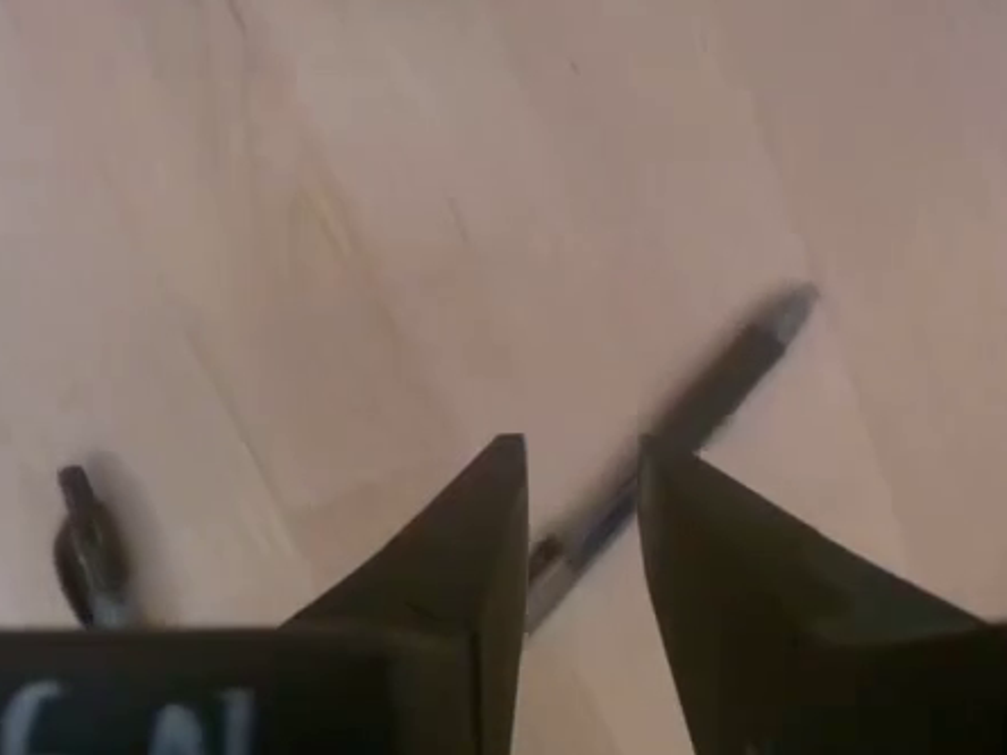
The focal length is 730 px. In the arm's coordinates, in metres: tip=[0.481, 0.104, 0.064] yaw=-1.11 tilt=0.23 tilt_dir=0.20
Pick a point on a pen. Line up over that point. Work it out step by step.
Pen: at (711, 386)
Spot straight below the gripper: (552, 385)
Gap right in the image ≈ 0.039 m
Gap up in the image ≈ 0.000 m
Image right, in the arm's axes = (cos(yaw), sin(yaw)) = (cos(-1.11), sin(-1.11)) = (0.445, -0.896)
Image up, in the arm's axes = (-sin(yaw), cos(yaw)) = (0.896, 0.445)
Move = gap right × image right + gap up × image up = 0.039 × (0.445, -0.896) + 0.000 × (0.896, 0.445) = (0.017, -0.035) m
Goal = tip + move = (0.481, 0.104) + (0.017, -0.035) = (0.498, 0.069) m
Length of the move = √(0.017² + (-0.035)²) = 0.039 m
Already lined up (within 0.02 m)? 0.039 ≥ 0.02, so no
